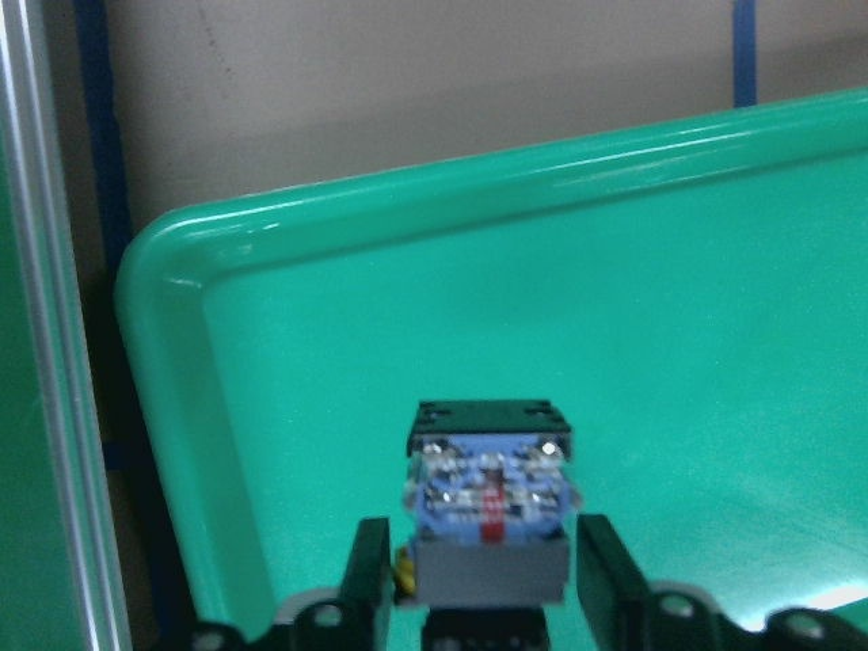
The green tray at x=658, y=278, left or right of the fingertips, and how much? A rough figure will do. Roughly 7 centimeters right for the green tray at x=658, y=278.
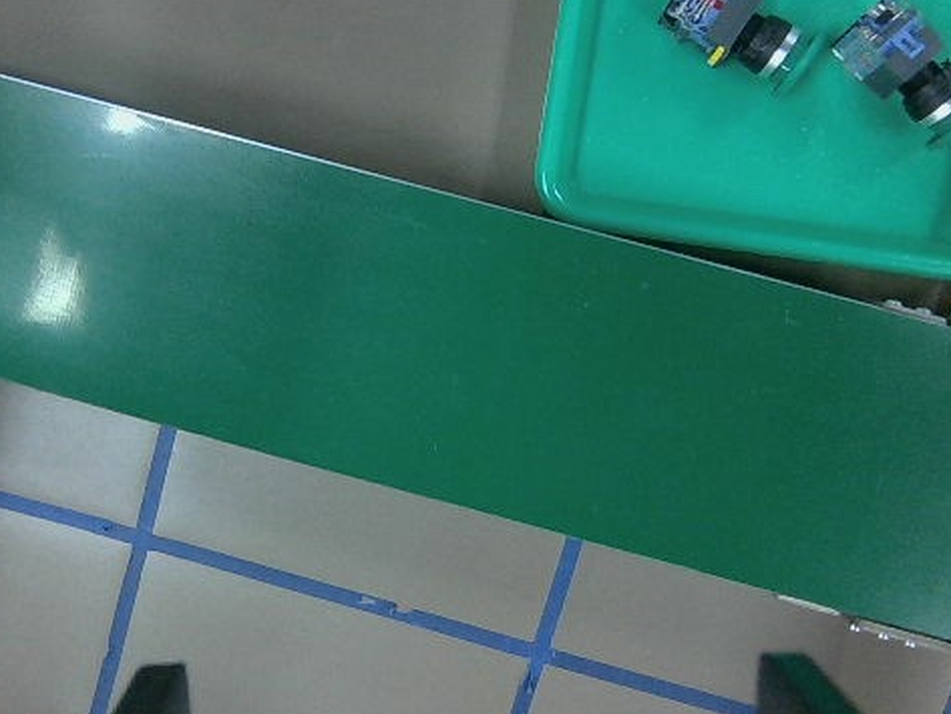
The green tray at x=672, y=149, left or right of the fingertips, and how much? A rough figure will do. Roughly 14 centimeters right for the green tray at x=672, y=149.
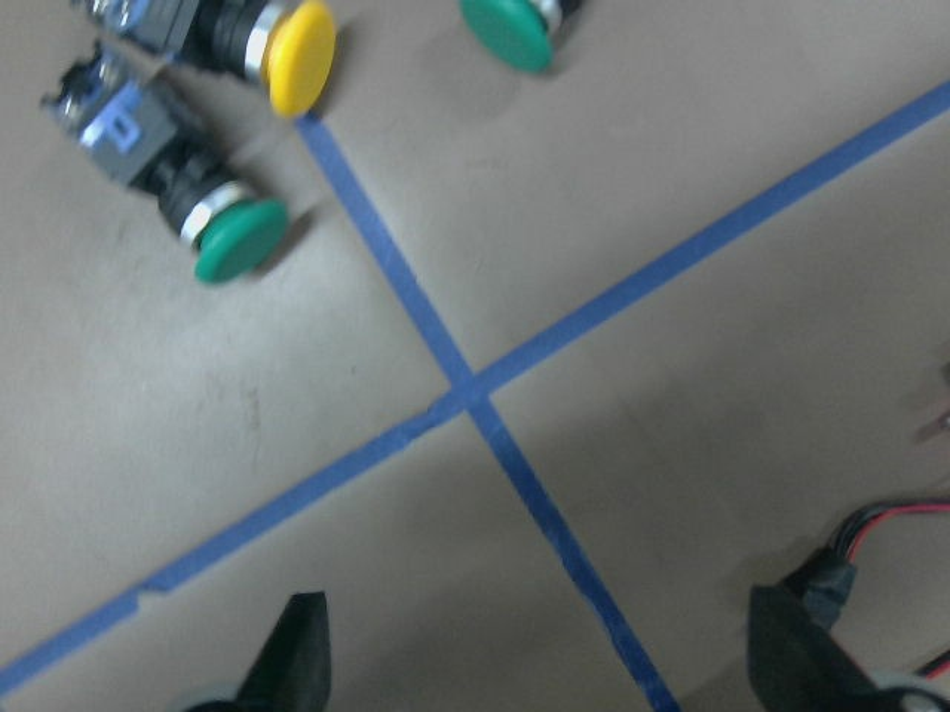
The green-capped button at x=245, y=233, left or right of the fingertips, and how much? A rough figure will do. Roughly 9 centimeters left for the green-capped button at x=245, y=233.
